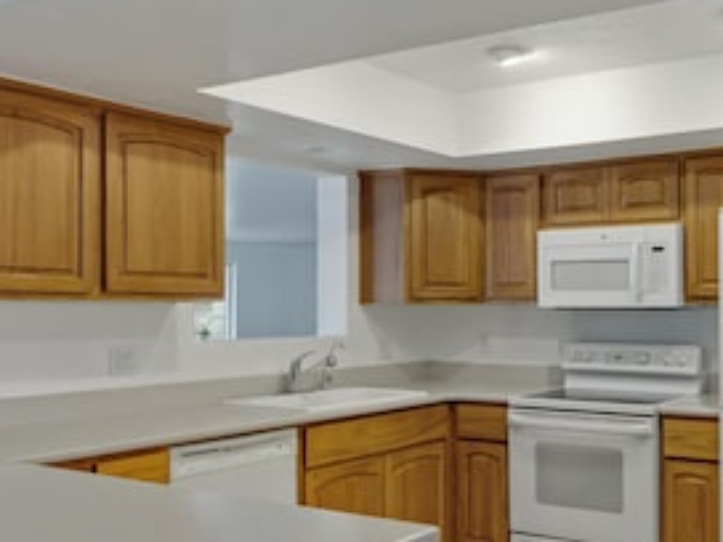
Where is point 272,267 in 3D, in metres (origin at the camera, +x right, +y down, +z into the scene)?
(-1.03, -0.03, 11.15)

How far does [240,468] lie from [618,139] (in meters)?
2.09

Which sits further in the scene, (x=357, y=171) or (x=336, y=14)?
(x=357, y=171)

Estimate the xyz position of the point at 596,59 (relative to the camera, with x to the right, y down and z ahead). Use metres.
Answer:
(1.00, -0.90, 3.63)

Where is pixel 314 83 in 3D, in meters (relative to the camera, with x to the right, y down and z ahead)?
(-0.16, -0.75, 3.63)

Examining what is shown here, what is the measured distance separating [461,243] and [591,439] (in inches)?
52.0

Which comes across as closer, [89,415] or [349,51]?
[349,51]

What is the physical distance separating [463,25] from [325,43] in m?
0.43

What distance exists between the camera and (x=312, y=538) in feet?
4.63

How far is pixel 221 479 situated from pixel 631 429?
66.3 inches

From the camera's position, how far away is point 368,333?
480 cm

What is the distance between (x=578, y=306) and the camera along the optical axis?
4.03 m

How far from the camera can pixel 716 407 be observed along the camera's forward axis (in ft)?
11.5

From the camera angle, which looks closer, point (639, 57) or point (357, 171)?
point (639, 57)

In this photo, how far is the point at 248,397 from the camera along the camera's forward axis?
161 inches

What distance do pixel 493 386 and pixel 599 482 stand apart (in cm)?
106

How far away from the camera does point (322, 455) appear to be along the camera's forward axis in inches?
142

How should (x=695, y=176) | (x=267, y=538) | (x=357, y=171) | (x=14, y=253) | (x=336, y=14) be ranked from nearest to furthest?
1. (x=267, y=538)
2. (x=336, y=14)
3. (x=14, y=253)
4. (x=695, y=176)
5. (x=357, y=171)

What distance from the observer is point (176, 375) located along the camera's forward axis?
3.80 metres

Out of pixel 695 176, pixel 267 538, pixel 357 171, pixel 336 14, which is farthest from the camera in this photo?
pixel 357 171

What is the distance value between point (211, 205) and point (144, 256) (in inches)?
14.5

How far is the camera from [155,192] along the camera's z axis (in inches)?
137

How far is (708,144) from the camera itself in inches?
145
